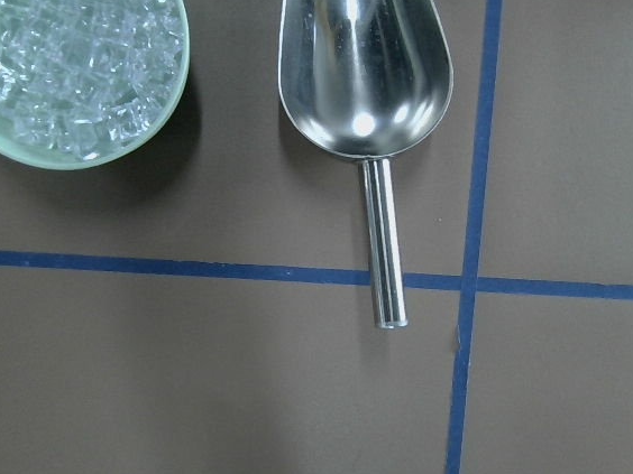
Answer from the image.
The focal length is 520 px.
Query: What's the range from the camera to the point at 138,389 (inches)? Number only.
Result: 13.5
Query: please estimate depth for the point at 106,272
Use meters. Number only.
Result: 0.337
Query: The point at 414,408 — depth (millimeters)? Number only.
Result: 346
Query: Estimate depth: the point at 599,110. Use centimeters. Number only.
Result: 33.3
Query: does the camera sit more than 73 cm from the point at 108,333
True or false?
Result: false
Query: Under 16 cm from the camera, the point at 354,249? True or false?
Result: false
